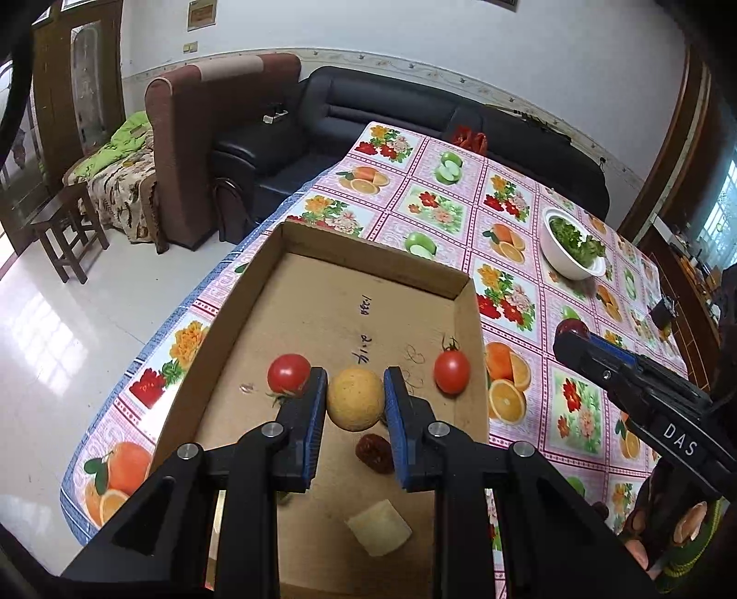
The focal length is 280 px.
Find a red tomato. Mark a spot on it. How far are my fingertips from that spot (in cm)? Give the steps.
Where the fingertips would meet: pixel (354, 376), depth ~ 13.1 cm
Red tomato: pixel (288, 375), depth ~ 18.1 cm
Forward = object depth - fingertip depth = 18.1 - 13.1 = 5.0 cm
Right of the fingertips ~ -4.4 cm
Down from the fingertips ~ 1.4 cm
Straight-line distance = sqrt(forward**2 + right**2 + down**2) = sqrt(5.0**2 + (-4.4)**2 + 1.4**2) = 6.8 cm
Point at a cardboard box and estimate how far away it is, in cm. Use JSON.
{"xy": [300, 294], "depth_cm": 26.1}
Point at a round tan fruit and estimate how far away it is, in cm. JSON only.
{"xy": [357, 390], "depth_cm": 10.8}
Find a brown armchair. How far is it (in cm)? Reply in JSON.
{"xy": [198, 100], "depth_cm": 79.8}
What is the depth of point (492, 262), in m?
0.354
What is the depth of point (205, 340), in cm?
17.8
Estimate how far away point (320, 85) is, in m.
1.187
